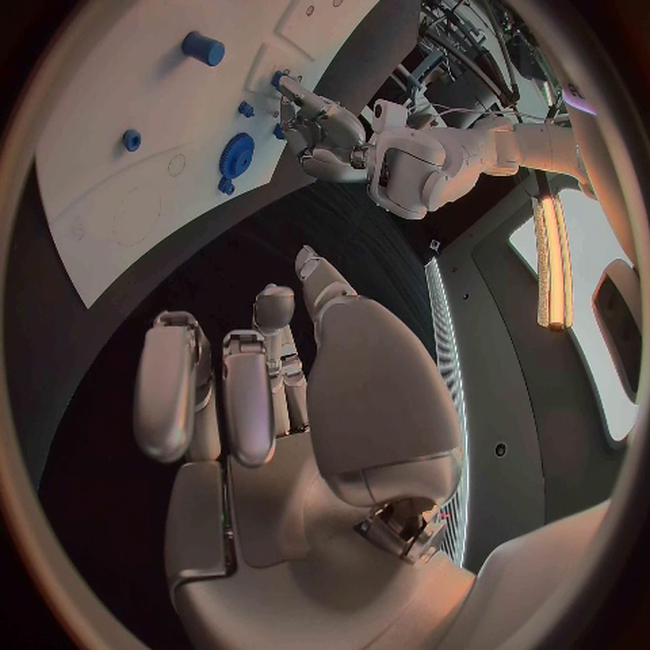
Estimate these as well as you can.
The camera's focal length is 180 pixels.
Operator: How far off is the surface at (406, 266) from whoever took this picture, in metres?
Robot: About 2.181 metres.
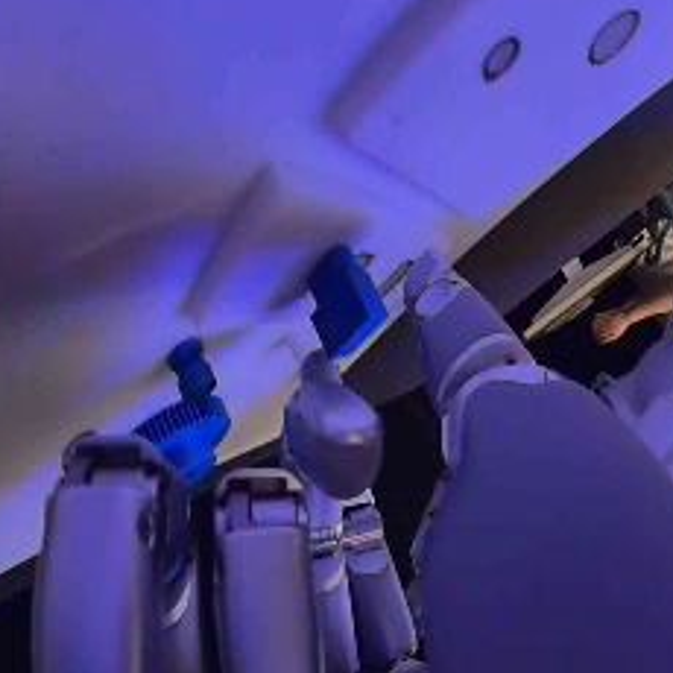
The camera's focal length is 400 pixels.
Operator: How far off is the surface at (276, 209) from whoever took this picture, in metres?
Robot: About 0.104 metres.
